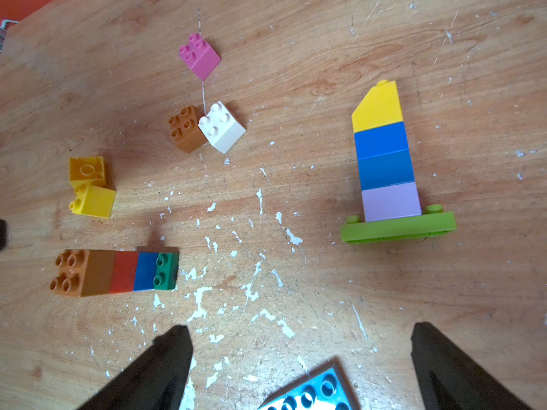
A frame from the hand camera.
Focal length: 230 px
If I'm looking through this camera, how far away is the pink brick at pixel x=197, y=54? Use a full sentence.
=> From the look of it, the pink brick at pixel x=197, y=54 is 253 mm from the camera.
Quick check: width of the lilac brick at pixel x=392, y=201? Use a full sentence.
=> In reality, the lilac brick at pixel x=392, y=201 is 19 mm wide.
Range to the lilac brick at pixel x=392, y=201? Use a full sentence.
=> The distance between the lens and the lilac brick at pixel x=392, y=201 is 143 mm.
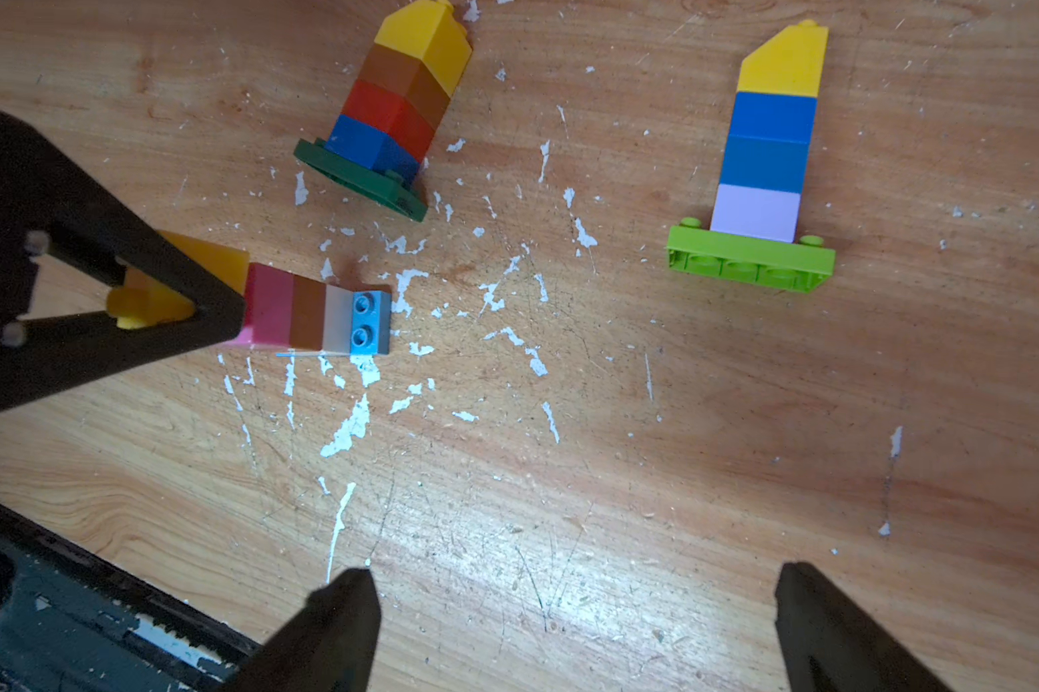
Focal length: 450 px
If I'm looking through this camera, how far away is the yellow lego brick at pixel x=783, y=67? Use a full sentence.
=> From the look of it, the yellow lego brick at pixel x=783, y=67 is 187 mm from the camera.
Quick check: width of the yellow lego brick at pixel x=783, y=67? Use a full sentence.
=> In reality, the yellow lego brick at pixel x=783, y=67 is 29 mm wide.
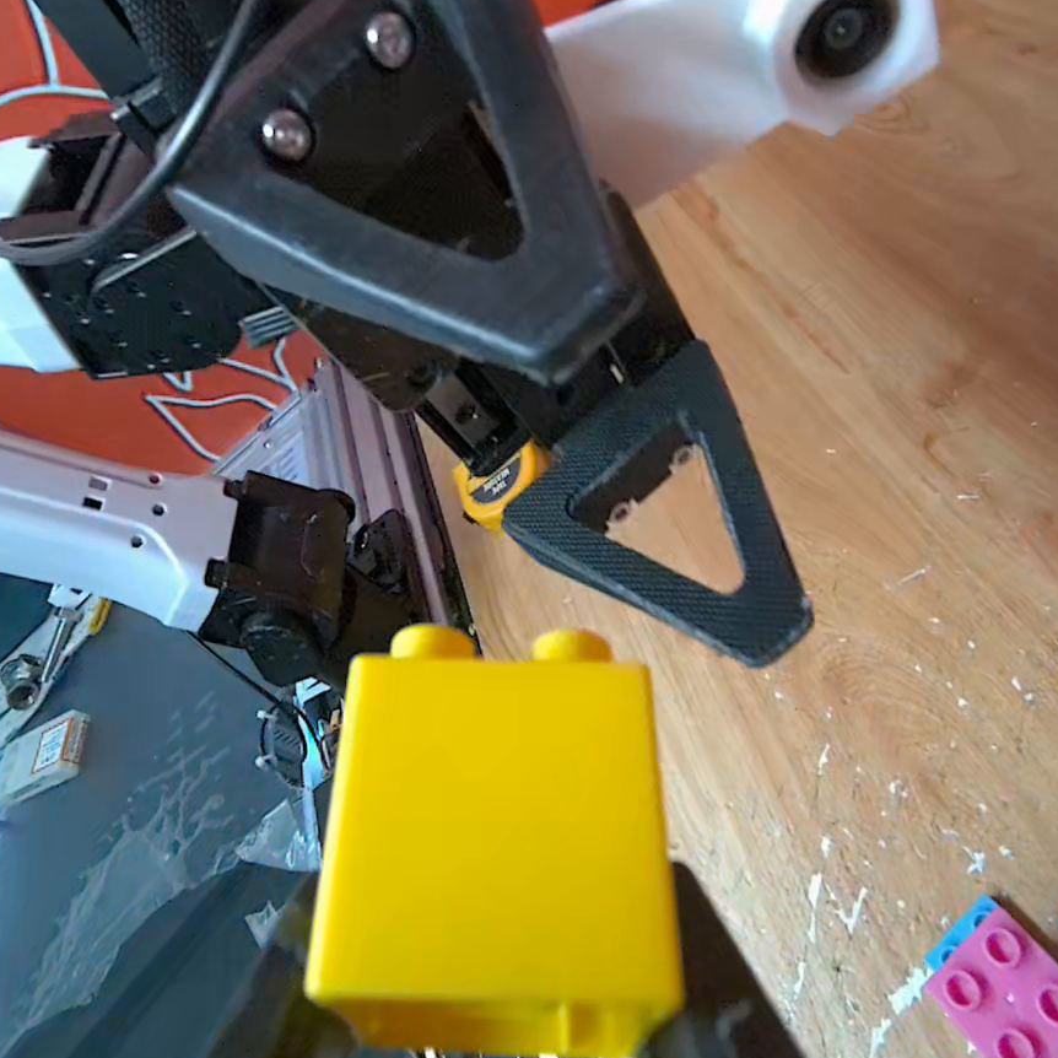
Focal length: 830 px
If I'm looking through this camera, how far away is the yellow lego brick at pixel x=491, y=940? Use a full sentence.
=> From the look of it, the yellow lego brick at pixel x=491, y=940 is 74 mm from the camera.
